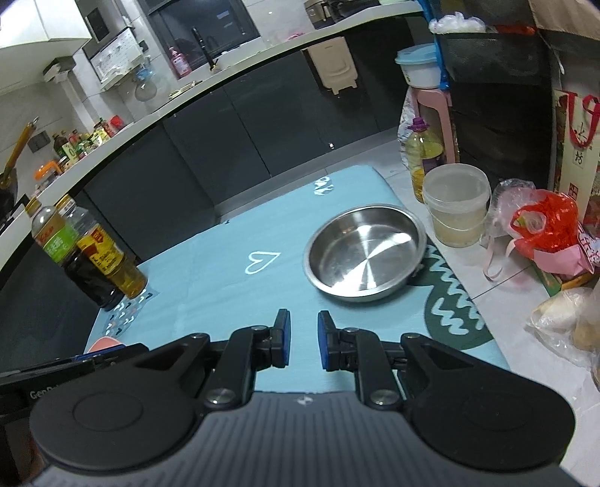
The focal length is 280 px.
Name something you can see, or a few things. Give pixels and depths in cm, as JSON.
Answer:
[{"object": "plastic tub", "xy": [456, 204], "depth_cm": 70.5}, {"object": "oil jug", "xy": [422, 154], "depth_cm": 89.7}]

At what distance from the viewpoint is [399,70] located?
3.827 feet

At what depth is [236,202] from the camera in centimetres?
156.3

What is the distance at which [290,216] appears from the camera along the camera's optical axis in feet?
1.273

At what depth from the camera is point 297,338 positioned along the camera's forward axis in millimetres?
240

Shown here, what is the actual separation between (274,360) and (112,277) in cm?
41.4

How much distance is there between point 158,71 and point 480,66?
185.5cm

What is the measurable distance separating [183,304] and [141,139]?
988mm

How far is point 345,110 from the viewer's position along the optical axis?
1.301 metres

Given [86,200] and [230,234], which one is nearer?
[230,234]

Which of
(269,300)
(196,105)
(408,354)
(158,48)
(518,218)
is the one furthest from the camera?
(158,48)

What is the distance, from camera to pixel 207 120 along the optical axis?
1.244m

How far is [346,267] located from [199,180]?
137.0cm

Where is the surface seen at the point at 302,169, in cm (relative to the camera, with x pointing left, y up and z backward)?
(-0.1, 43.3, -149.9)

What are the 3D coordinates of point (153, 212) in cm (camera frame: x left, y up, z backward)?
(55.8, 13.6, -93.5)

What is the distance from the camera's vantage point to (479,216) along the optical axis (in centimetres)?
71.4

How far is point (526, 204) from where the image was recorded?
54.6 cm

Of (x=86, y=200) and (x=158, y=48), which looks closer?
(x=86, y=200)
